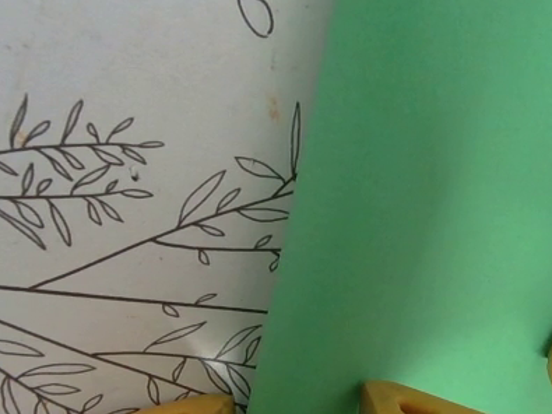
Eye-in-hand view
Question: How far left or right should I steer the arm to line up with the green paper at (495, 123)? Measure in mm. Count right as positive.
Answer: 31

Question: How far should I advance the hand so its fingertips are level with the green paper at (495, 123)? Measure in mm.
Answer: 12

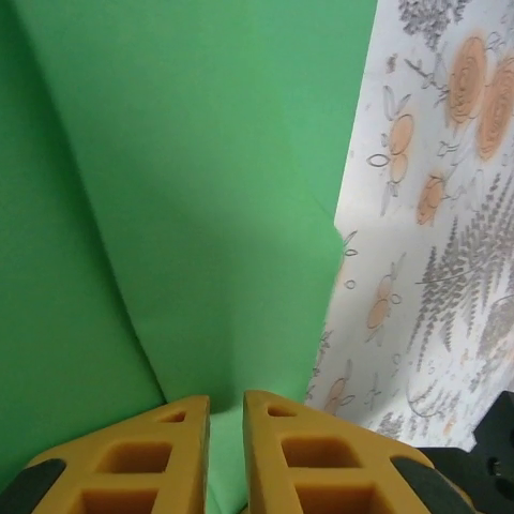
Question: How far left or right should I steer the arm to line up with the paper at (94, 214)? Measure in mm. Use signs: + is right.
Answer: -20

